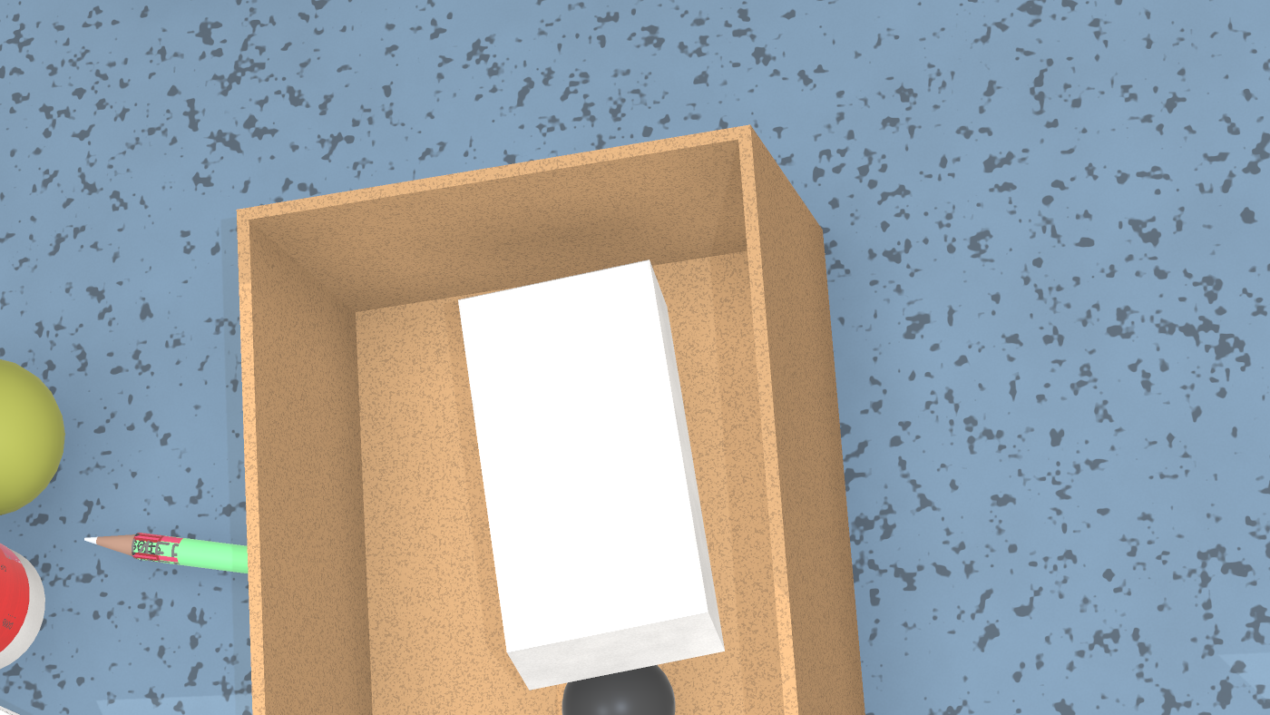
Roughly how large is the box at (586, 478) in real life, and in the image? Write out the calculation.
Actual size ≈ 15.2 cm
Endpoints: (553, 279), (619, 671)
Apparent size = √((619 - 553)² + (671 - 279)²) = 398 px
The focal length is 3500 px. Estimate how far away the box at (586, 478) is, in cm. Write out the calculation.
Distance = focal length · actual size / apparent size = 3500 · 15.2 / 398 = 133.7 cm
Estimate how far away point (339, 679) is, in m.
1.340
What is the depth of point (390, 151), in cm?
144.4
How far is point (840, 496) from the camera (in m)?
1.337
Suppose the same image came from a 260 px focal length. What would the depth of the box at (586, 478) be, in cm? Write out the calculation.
Distance = focal length · actual size / apparent size = 260 · 15.2 / 398 = 9.9 cm
